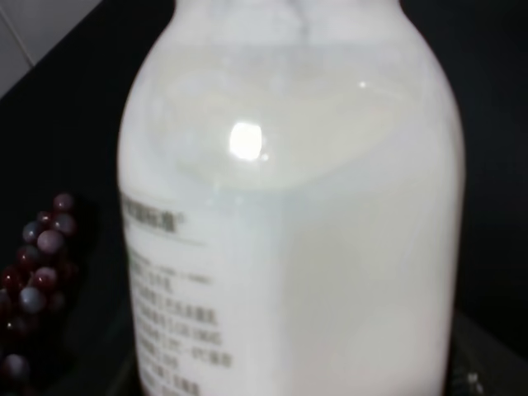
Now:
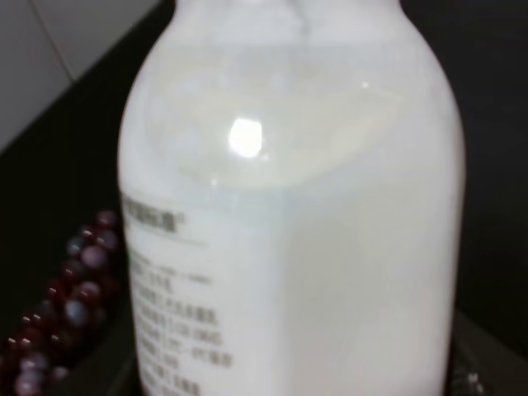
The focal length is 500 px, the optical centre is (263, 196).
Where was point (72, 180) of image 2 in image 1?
[29, 165]
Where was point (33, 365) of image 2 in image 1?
out of view
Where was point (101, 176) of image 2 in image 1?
[60, 160]
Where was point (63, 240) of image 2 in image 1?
[20, 227]
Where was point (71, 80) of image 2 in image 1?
[31, 66]
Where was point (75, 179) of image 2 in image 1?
[33, 164]
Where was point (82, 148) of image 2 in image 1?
[41, 132]
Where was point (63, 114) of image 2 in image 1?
[21, 98]
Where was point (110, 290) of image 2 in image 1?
[69, 276]
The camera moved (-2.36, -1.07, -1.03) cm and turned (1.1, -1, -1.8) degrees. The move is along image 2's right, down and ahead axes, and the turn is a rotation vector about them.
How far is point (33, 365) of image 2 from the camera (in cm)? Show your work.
Same point in image 1: out of view, so can't triangulate
Depth ≈ 33.8 cm
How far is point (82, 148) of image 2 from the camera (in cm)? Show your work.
Same point in image 1: (41, 132)
Lens distortion: small
With the camera's turn undone = (41, 132) rotated by (-1.1, 1, 1.8) degrees = (54, 135)
Shift in x = 54 - 82 = -28 px
Pixels from centre = 54 - 263 = -209 px
Depth = (focal length · move right - pixels from centre · move ahead) / shift = (500 · (-2.36) - (-209) · (-1.03)) / (-28) = (-1180 - 215.27) / (-28) = -1395.27 / (-28) = 49.8 cm
